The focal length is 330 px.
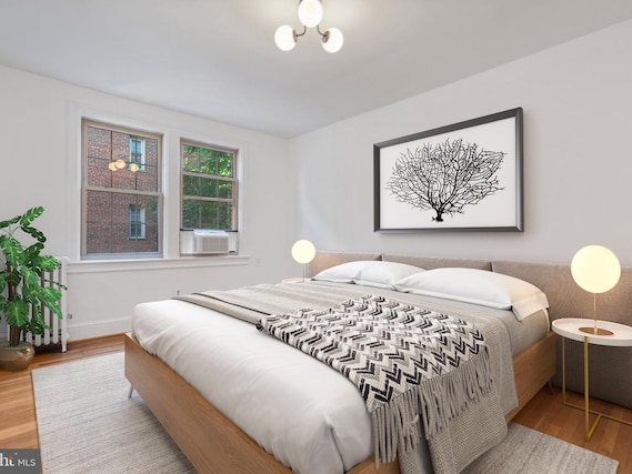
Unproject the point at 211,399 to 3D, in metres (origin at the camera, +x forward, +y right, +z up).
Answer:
(1.33, -0.41, -0.64)

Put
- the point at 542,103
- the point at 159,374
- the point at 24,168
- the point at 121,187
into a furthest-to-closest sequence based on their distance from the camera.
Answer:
the point at 121,187, the point at 24,168, the point at 542,103, the point at 159,374

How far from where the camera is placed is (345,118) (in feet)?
13.3

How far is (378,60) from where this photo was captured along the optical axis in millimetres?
2724

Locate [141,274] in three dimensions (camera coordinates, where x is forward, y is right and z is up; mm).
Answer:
(3751, -1954, -422)

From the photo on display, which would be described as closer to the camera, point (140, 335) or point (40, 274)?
point (140, 335)

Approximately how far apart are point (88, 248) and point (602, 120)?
4656mm

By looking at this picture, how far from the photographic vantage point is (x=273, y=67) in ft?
9.36

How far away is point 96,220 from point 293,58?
2.66 m

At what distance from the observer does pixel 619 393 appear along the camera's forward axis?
2136 millimetres

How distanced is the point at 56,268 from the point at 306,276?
8.65 ft

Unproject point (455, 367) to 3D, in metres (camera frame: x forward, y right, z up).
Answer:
(1.38, 0.58, -0.54)

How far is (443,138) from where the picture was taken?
3123 mm

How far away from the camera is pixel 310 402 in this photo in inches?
39.6

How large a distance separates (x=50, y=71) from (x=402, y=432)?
12.8 feet

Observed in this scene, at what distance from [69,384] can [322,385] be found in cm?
234

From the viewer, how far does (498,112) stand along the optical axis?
9.12 ft

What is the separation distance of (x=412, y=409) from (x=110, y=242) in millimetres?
3647

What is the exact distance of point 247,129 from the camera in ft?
14.9

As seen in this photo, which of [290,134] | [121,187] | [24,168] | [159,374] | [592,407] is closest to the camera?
[159,374]

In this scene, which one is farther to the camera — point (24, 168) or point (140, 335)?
point (24, 168)

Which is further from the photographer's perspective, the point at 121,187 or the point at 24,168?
the point at 121,187

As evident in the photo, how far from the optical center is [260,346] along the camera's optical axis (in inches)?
55.3
